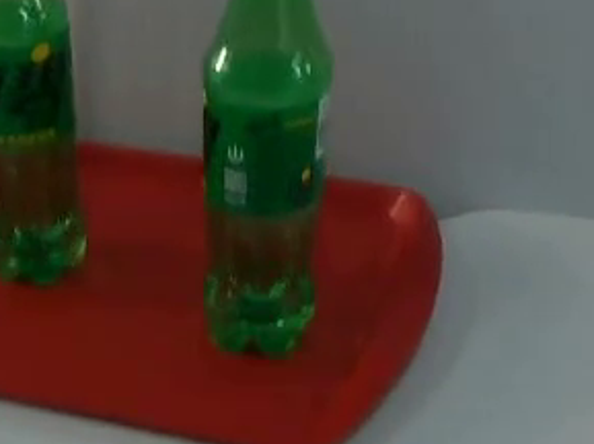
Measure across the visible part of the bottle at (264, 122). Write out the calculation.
True span ≈ 5.7 cm
Endpoints: (204, 122), (323, 122)
Span in the image = 323 − 204 = 119 px
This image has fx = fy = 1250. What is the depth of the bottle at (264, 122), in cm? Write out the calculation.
Depth = focal length × true span ÷ span in the image = 1250 × 5.7 ÷ 119 = 59.9 cm
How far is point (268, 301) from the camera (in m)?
0.660
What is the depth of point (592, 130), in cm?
73.5
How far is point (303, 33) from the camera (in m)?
0.576
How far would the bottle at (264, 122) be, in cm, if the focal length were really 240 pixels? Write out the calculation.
Depth = focal length × true span ÷ span in the image = 240 × 5.7 ÷ 119 = 11.5 cm
